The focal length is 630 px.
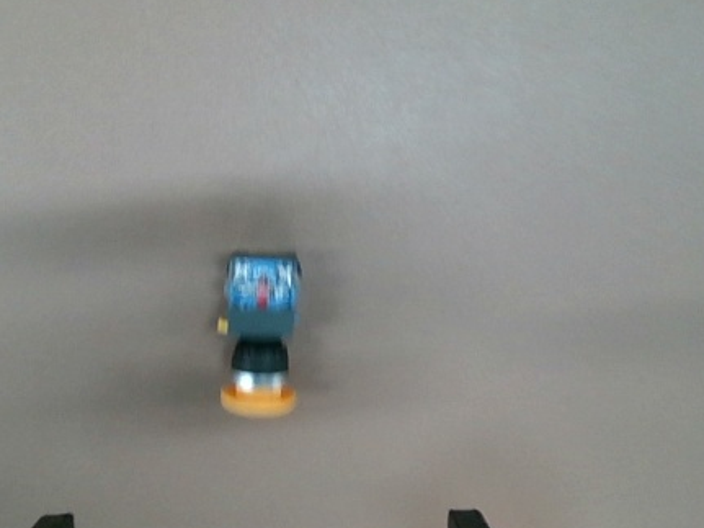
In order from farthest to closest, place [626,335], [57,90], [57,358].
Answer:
[626,335], [57,358], [57,90]

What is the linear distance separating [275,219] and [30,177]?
0.12 meters

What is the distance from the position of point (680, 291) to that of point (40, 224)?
33.1 cm

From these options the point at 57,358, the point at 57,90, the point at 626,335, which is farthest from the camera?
the point at 626,335

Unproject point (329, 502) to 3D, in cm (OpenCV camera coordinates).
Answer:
(-1.3, 13.2, 34.4)

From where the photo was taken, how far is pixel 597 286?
13.30 inches

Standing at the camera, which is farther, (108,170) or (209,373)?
(209,373)

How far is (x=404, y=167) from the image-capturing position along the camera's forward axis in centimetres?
31.8

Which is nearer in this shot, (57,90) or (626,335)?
(57,90)

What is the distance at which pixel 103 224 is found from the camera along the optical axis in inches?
12.16

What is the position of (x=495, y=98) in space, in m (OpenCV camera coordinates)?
(0.069, -0.080, 0.317)

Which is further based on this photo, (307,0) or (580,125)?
(580,125)

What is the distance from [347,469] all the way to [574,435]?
126 millimetres

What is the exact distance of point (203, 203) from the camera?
0.31 metres

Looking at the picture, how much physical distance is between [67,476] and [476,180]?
0.27 m

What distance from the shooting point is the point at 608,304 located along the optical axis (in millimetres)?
340

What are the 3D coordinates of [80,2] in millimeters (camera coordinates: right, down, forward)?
(-127, -123, 292)

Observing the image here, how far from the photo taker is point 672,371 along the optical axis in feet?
1.15

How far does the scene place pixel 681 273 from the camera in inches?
13.41

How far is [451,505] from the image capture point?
0.35 metres

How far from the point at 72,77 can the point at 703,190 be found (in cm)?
31.8

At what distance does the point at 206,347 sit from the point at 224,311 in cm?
2.2

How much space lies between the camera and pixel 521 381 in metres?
0.34
